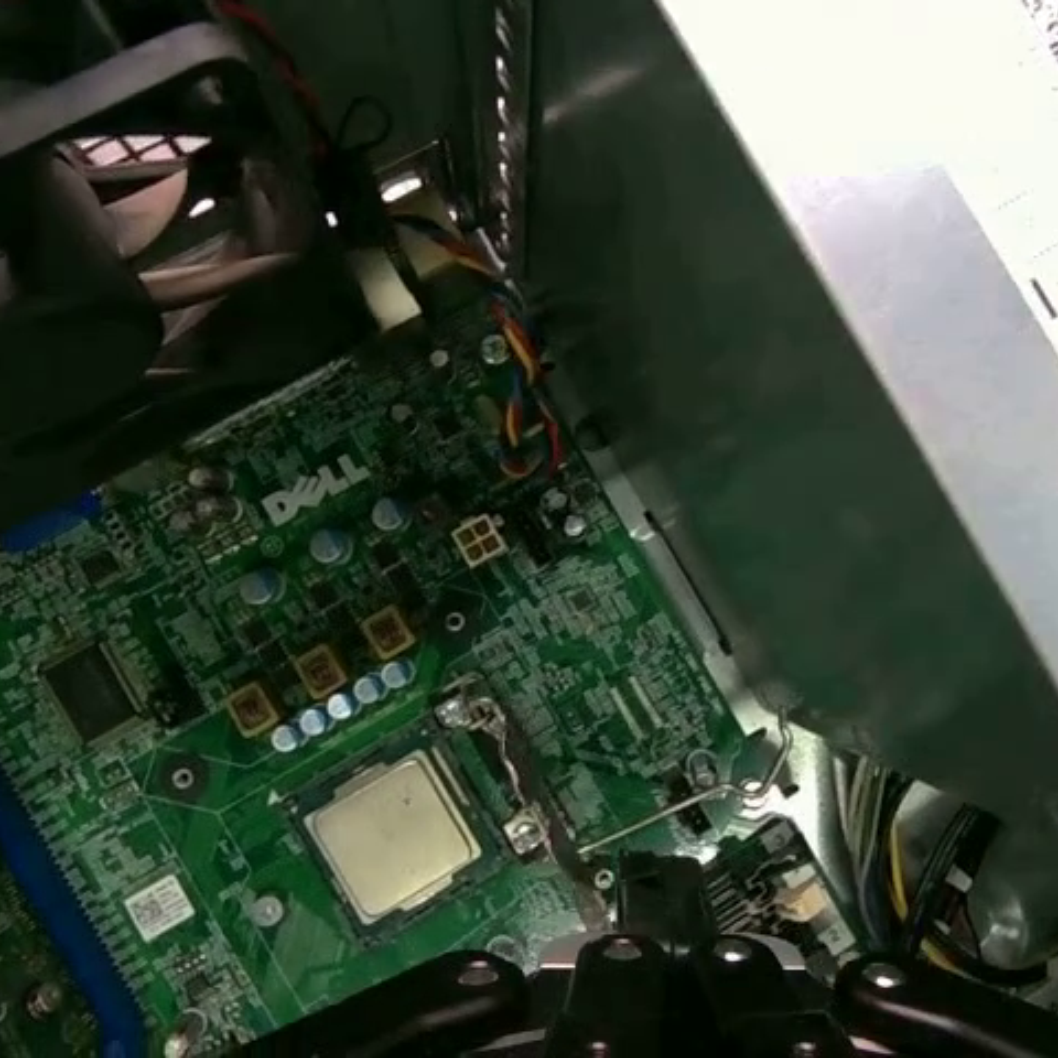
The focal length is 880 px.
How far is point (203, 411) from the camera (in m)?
0.169
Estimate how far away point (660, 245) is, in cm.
12.4
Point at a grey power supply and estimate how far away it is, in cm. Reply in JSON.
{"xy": [962, 353], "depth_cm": 8.8}
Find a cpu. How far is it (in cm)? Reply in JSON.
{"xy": [386, 832], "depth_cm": 20.9}
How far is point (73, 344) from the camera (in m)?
0.118
